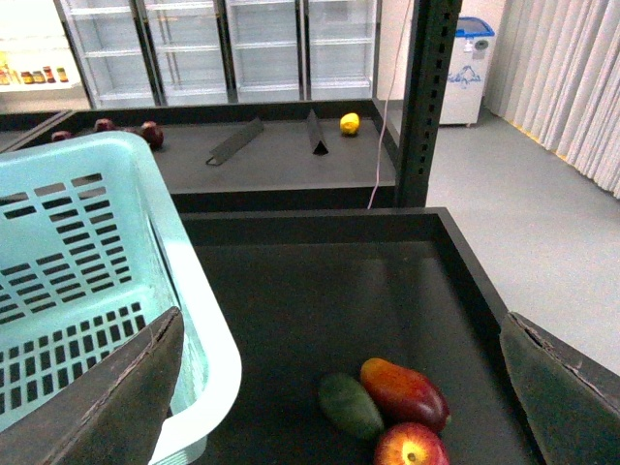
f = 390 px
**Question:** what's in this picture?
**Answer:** A wrist camera view of a black display bin with some fruit or veg in it, a pale mint plastic basket at the left, and glass-front shelves in the background.

**Question:** Point (408, 303) vs point (329, 419): is the first one farther from the camera?
**Answer:** Yes.

**Question:** Distance from point (329, 419) to the mango at (406, 392)? [inches] Number only.
**Answer:** 4.0

**Question:** the black tabletop at (339, 292) vs the apple at (409, 447), which is further away
**Answer:** black tabletop

**Question:** Would you say point (80, 128) lies more than 28 in from where the camera is?
**Answer:** Yes.

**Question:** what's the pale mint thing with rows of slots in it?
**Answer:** a plastic basket

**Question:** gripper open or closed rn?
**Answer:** open

